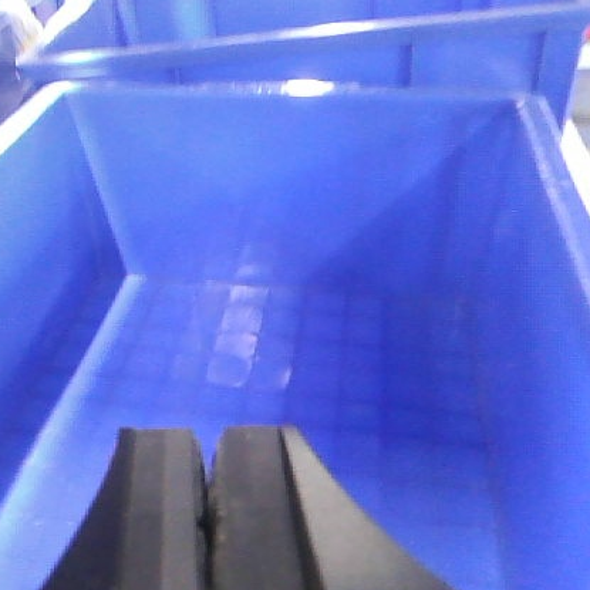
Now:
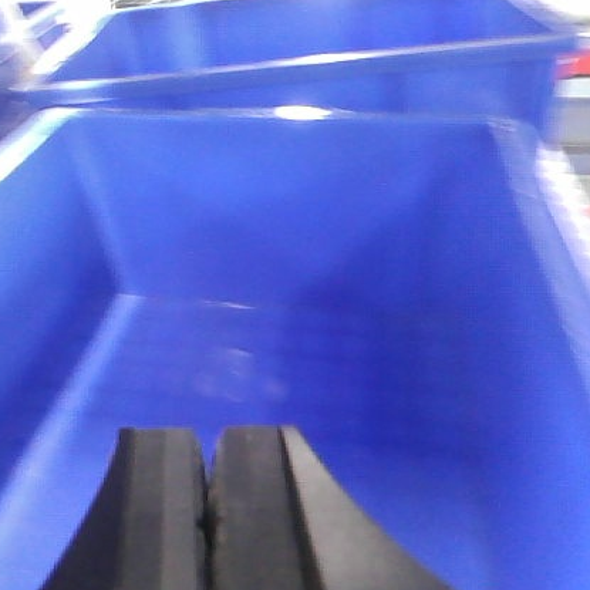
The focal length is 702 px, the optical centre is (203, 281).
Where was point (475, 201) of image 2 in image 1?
[491, 180]
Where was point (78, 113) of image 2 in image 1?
[75, 87]
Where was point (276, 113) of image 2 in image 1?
[283, 87]
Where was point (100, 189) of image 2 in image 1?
[101, 168]
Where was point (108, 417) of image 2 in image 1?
[115, 405]
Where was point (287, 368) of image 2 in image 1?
[295, 353]
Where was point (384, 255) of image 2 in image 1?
[395, 235]
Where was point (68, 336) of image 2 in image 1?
[70, 319]
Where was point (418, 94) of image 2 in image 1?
[431, 67]
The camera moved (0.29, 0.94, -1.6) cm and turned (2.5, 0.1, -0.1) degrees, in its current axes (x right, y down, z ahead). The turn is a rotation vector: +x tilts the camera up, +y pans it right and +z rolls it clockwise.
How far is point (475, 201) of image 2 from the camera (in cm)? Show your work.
Match in image 1: (491, 180)
Lens distortion: small
Without the rotation = (491, 180) rotated by (-2.5, -0.1, 0.1) degrees = (488, 212)
Shift in x = 488 - 475 = 13 px
Pixels from centre = 488 - 203 = 285 px
Depth = (focal length × move right - pixels from centre × move ahead) / shift = (702 × 0.29 - 285 × (-1.6)) / 13 = (203.58 - (-456)) / 13 = 659.58 / 13 = 50.7 cm
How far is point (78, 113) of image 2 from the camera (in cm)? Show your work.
Match in image 1: (75, 87)
Lens distortion: small
Without the rotation = (75, 87) rotated by (-2.5, -0.1, 0.1) degrees = (75, 119)
Shift in y = 119 - 113 = 6 px, too small to triangulate
Depth by eye ≈ 56.2 cm
